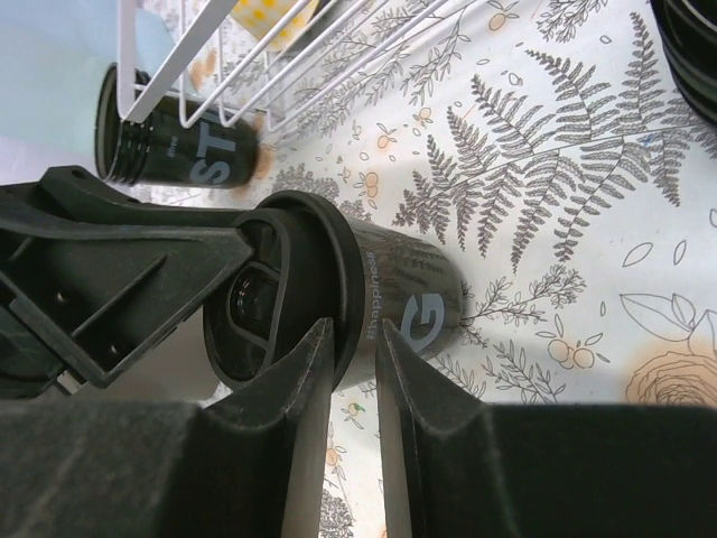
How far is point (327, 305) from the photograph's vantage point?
156 millimetres

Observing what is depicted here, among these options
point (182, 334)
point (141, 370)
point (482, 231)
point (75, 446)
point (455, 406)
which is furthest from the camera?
point (182, 334)

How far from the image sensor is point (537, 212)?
7.73 inches

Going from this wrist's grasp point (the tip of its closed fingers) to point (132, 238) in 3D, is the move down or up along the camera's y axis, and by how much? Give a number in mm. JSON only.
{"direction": "up", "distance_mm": 33}

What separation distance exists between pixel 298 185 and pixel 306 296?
201mm

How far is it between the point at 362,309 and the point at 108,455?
0.413 ft

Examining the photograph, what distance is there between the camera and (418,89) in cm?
25.1

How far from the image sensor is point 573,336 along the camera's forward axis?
0.183m

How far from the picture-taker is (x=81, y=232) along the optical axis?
6.58 inches

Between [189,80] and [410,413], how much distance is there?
0.544m

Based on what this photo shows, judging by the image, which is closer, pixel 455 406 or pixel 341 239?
pixel 455 406

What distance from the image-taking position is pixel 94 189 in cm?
21.8

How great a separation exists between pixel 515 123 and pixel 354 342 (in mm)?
131

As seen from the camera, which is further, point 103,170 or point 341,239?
point 103,170

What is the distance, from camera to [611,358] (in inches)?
6.77

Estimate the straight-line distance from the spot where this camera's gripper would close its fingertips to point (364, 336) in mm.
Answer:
12

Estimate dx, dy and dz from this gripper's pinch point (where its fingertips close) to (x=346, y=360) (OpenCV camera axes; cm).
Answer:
(-0.3, 1.1, 0.6)

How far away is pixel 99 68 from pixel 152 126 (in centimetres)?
19.0

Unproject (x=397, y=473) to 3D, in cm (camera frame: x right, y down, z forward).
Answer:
(0.7, 3.5, 7.6)

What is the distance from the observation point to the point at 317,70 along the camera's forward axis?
324 millimetres

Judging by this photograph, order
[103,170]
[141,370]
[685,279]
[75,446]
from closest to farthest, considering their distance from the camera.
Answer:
[75,446]
[685,279]
[103,170]
[141,370]

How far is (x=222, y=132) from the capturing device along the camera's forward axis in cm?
35.2

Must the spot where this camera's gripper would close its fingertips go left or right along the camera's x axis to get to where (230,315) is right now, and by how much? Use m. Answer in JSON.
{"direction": "left", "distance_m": 0.050}

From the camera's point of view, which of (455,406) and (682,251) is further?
(682,251)

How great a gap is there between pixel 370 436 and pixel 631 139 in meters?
0.207

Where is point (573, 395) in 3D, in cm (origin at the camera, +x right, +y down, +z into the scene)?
(8.9, 5.0, 18.2)

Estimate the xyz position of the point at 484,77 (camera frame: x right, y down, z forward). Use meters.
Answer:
(0.063, -0.098, 0.219)
